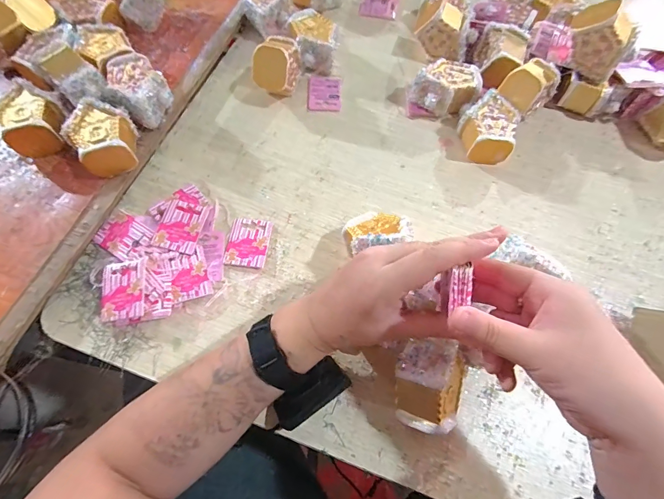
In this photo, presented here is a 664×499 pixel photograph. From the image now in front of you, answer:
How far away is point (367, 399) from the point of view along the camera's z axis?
0.352m

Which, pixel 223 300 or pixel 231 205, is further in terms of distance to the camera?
pixel 231 205

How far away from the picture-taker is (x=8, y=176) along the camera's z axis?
0.421 m

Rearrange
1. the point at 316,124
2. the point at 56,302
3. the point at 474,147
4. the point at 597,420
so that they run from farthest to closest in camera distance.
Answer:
the point at 316,124
the point at 474,147
the point at 56,302
the point at 597,420

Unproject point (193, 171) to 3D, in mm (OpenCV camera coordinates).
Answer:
(-175, -99, 459)

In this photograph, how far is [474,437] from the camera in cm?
34.5

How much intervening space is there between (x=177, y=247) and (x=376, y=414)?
0.889 ft

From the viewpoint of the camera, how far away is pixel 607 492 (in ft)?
0.725

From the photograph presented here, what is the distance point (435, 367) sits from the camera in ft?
0.980

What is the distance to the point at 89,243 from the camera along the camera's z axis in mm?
401

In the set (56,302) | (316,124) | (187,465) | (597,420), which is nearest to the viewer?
(597,420)

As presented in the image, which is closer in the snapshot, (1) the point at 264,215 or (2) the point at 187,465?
(2) the point at 187,465

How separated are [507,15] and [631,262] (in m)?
0.377

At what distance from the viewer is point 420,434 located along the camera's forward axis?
342 millimetres

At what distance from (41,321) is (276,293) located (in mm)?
239

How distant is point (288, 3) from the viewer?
1.780 ft

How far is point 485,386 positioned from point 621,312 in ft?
0.582

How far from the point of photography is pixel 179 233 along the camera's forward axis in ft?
1.336

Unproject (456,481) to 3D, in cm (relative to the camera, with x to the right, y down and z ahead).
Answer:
(11.2, 20.8, 32.8)

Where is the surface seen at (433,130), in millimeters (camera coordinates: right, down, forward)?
(138, -161, 494)

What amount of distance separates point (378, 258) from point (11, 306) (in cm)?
36.1

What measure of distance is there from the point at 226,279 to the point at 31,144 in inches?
10.98
